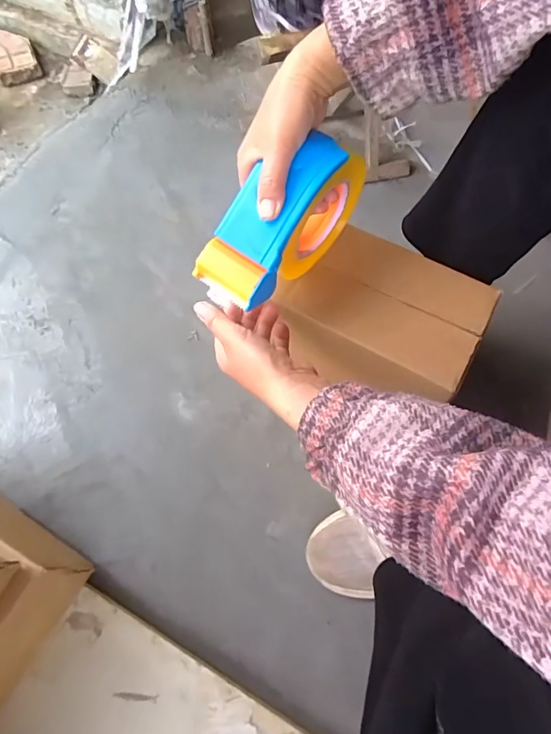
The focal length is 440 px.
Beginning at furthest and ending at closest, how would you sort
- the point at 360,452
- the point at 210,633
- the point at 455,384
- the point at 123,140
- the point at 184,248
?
the point at 123,140
the point at 184,248
the point at 210,633
the point at 455,384
the point at 360,452

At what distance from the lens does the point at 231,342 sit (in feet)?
1.19

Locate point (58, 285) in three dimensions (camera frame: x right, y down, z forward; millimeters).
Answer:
(-354, -137, 725)

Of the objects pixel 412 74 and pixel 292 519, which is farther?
pixel 292 519

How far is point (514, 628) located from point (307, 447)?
0.501 ft

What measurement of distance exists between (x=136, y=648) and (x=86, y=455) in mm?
239

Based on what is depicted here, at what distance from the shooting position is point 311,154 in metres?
0.35

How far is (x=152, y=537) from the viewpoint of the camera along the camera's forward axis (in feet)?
1.92

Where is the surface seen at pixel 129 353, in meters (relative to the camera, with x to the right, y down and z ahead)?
(-0.221, -0.024, 0.680)

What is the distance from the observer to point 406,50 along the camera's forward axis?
28.5 centimetres

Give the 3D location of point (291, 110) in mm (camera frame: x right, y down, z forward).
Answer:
(13, -194, 318)

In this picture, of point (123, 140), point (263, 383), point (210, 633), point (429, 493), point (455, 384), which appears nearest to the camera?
point (429, 493)

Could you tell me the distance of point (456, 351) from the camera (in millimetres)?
415

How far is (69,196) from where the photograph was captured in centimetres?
78.1

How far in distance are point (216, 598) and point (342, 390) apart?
14.69 inches

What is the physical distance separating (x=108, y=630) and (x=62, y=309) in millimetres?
453

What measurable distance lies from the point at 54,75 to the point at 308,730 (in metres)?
1.26

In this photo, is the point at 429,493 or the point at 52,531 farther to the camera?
the point at 52,531

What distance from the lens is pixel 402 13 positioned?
0.27 metres

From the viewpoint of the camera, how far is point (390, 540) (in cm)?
26.5

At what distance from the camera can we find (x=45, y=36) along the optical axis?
3.150ft

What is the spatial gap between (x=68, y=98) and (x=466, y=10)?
0.92 m

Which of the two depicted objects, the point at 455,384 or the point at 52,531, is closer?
the point at 455,384
